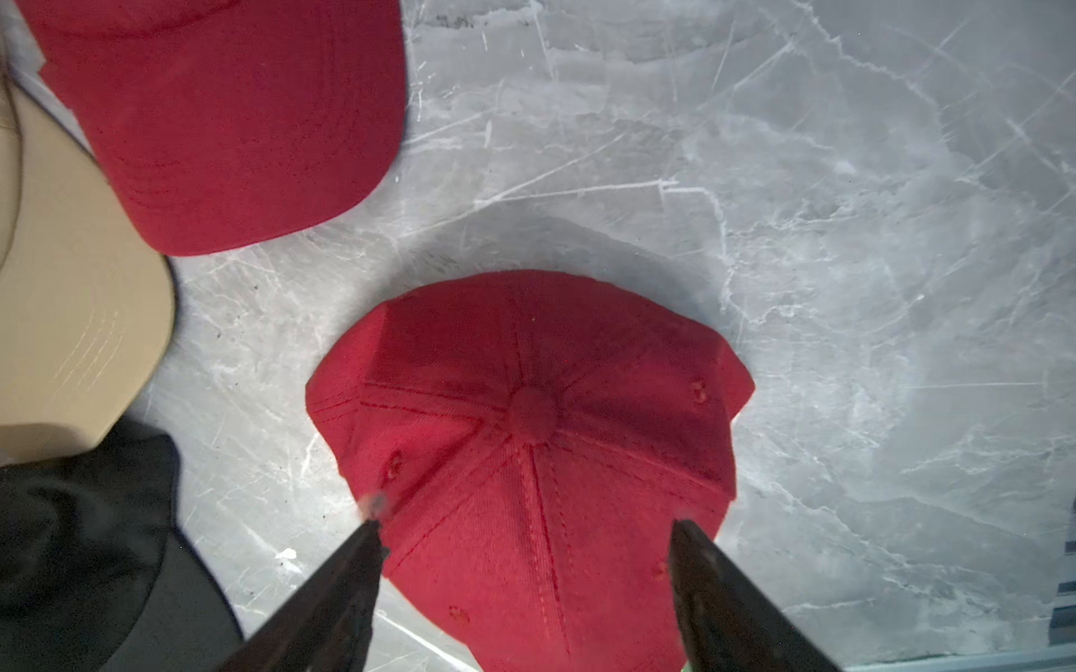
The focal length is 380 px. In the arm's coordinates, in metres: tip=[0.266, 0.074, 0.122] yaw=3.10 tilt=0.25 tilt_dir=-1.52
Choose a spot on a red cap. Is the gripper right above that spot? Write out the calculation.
Red cap: at (532, 404)
Spot straight below the gripper: (530, 489)
Offset right in the image ~ 0.001 m
Offset up in the image ~ 0.024 m
Image right, in the arm's axes = (cos(yaw), sin(yaw)) = (cos(3.10), sin(3.10)) = (-0.999, 0.042)
Image up, in the arm's axes = (-sin(yaw), cos(yaw)) = (-0.042, -0.999)
Move = offset right * image right + offset up * image up = 0.001 * (-0.999, 0.042) + 0.024 * (-0.042, -0.999) = (-0.002, -0.024) m
Target = tip + move = (0.266, 0.074) + (-0.002, -0.024) = (0.264, 0.050) m
Length of the move = sqrt((-0.002)**2 + (-0.024)**2) = 0.024 m
Lined up (within 0.02 m)? 0.024 >= 0.02, so no
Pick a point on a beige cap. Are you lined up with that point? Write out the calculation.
Beige cap: at (87, 302)
Spot straight below the gripper: (530, 489)
Offset right in the image ~ -0.228 m
Offset up in the image ~ 0.040 m
Image right, in the arm's axes = (cos(yaw), sin(yaw)) = (cos(3.10), sin(3.10)) = (-0.999, 0.042)
Image up, in the arm's axes = (-sin(yaw), cos(yaw)) = (-0.042, -0.999)
Move = offset right * image right + offset up * image up = -0.228 * (-0.999, 0.042) + 0.040 * (-0.042, -0.999) = (0.226, -0.050) m
Target = tip + move = (0.266, 0.074) + (0.226, -0.050) = (0.492, 0.024) m
Length of the move = sqrt(0.226**2 + (-0.050)**2) = 0.231 m
Lined up (within 0.02 m)? 0.231 >= 0.02, so no
